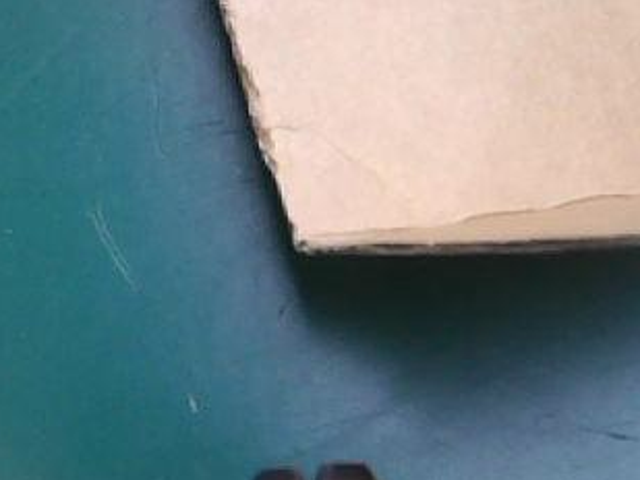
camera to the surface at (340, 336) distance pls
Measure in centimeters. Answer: 20.1 cm.
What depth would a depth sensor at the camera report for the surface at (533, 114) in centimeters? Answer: 21.1 cm.
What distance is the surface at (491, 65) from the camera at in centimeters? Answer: 21.4 cm.
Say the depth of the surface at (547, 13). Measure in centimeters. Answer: 21.8 cm.
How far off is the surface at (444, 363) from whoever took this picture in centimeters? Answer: 20.0 cm.
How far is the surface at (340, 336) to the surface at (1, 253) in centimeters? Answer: 7.0 cm.
